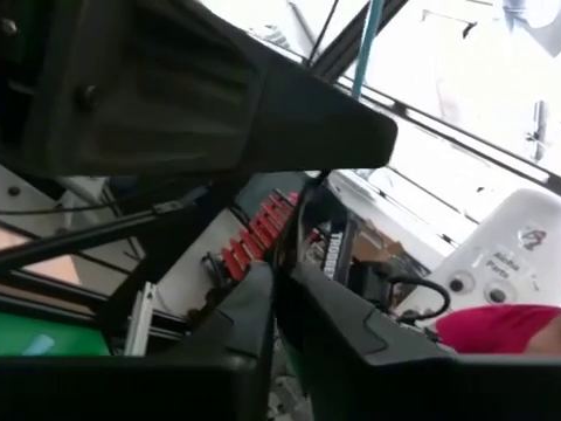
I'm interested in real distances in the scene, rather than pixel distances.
Prompt: Distance, the point at x=48, y=365 to the point at x=380, y=97?
Response: 336.1 centimetres

Prompt: How far from the camera would you say the point at x=48, y=365 is?
Response: 3.3 centimetres

Prompt: Let me check the distance from the point at x=440, y=166 to the point at x=160, y=209.
Response: 368.1 centimetres

